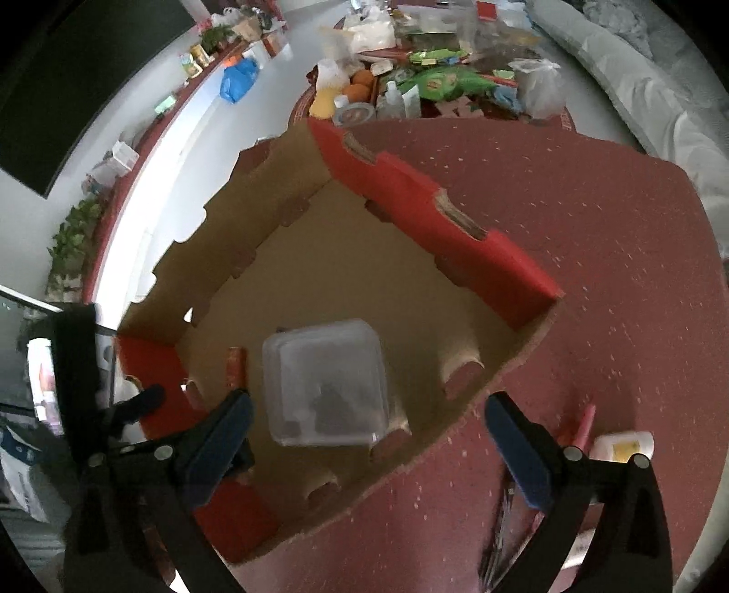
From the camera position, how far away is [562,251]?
24.2 centimetres

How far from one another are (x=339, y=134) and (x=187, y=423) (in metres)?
0.303

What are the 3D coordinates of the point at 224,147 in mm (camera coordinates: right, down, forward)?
(-789, -906, 1221)

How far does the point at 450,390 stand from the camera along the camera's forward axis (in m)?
0.227

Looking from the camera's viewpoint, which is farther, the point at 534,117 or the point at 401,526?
the point at 534,117

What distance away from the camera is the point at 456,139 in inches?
11.81

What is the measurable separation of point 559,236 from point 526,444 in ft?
0.861

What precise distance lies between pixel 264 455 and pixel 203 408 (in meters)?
0.087

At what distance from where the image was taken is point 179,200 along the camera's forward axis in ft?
3.862

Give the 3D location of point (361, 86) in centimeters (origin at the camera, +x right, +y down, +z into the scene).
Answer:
(-1.5, -57.4, 55.1)

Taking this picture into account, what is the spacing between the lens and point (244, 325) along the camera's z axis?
0.905ft

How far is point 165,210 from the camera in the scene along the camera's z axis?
3.894ft

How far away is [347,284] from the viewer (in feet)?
0.875

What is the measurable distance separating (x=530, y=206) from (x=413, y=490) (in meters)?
0.315

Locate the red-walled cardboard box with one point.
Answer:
(433, 210)

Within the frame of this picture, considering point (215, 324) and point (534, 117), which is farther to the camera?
point (534, 117)

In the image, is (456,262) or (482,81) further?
(482,81)

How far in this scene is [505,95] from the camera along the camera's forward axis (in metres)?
0.460
